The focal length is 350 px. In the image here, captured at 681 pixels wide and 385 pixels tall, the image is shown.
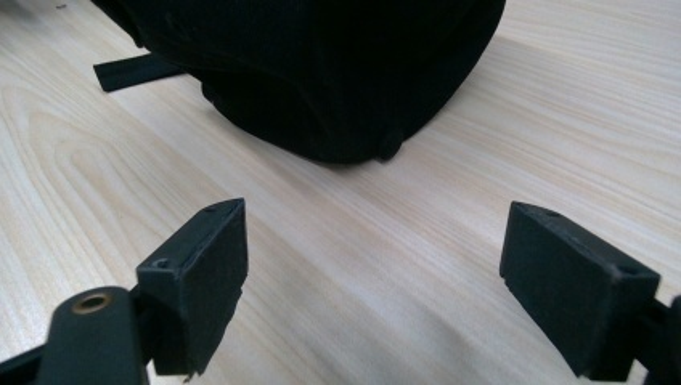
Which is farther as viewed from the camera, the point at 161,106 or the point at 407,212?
the point at 161,106

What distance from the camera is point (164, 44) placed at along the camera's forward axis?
118 mm

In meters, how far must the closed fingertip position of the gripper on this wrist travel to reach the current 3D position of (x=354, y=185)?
0.05

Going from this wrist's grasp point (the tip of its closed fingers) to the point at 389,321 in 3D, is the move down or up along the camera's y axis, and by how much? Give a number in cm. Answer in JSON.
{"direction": "down", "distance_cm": 3.8}

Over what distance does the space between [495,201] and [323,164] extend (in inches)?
3.12

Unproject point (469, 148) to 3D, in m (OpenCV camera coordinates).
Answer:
(0.064, -0.022, 0.172)

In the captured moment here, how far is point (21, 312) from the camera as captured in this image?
4.98 inches

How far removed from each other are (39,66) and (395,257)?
0.27m

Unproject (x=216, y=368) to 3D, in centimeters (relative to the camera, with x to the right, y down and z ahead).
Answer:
(-4.0, 5.7, 11.2)

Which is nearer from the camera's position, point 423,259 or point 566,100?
point 423,259

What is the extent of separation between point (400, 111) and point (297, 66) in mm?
73

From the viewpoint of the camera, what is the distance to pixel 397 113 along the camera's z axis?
0.541ft

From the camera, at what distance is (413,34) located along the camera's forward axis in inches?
5.38

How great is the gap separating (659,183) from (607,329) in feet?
0.44

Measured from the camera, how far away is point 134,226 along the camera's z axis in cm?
14.9

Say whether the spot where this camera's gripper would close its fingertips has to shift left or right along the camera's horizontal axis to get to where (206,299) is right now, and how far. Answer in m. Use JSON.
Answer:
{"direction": "left", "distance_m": 0.036}

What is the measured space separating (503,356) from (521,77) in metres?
0.17

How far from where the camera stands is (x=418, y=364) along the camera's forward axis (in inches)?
4.38

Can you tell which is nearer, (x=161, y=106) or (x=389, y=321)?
(x=389, y=321)

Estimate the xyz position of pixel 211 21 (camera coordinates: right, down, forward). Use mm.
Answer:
(-38, -50, 101)

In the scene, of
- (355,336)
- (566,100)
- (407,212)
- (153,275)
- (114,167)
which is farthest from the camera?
(566,100)

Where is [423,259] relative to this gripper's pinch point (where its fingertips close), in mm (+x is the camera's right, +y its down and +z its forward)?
(23, 19, 23)

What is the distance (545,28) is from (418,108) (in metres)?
0.15

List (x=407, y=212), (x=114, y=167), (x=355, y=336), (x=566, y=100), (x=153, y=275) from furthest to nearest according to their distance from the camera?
(x=566, y=100) > (x=114, y=167) > (x=407, y=212) > (x=355, y=336) > (x=153, y=275)

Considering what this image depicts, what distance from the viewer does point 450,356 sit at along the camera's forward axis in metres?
0.11

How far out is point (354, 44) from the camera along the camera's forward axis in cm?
12.1

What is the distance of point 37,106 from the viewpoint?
20.6cm
